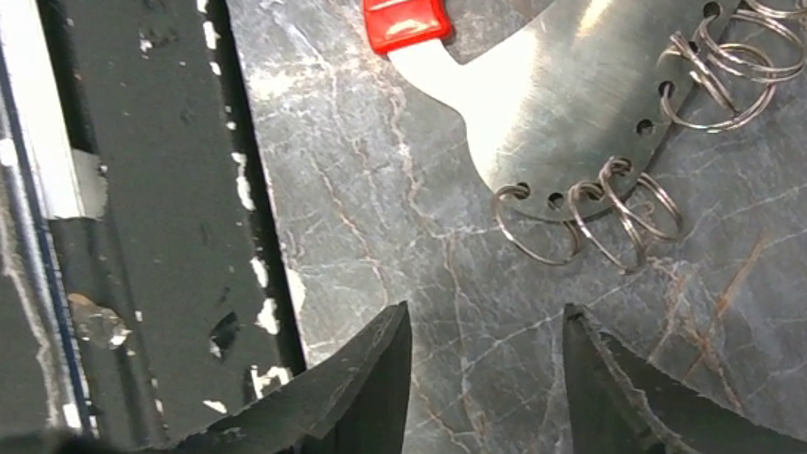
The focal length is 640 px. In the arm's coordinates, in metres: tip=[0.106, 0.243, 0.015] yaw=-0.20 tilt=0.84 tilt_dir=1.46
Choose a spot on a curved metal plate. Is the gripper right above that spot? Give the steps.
Curved metal plate: at (554, 96)
Spot straight below the gripper: (491, 310)
Gap right in the image ≈ 0.016 m
Gap up in the image ≈ 0.052 m
Image right, in the arm's axes = (cos(yaw), sin(yaw)) = (cos(-0.20), sin(-0.20)) = (0.980, -0.199)
Image up, in the arm's axes = (-sin(yaw), cos(yaw)) = (0.199, 0.980)
Move = gap right · image right + gap up · image up = 0.016 · (0.980, -0.199) + 0.052 · (0.199, 0.980) = (0.026, 0.048) m
Target = tip + move = (0.106, 0.243) + (0.026, 0.048) = (0.132, 0.291) m
Distance to move = √(0.026² + 0.048²) = 0.055 m
Lined up (within 0.02 m)? 0.055 ≥ 0.02, so no
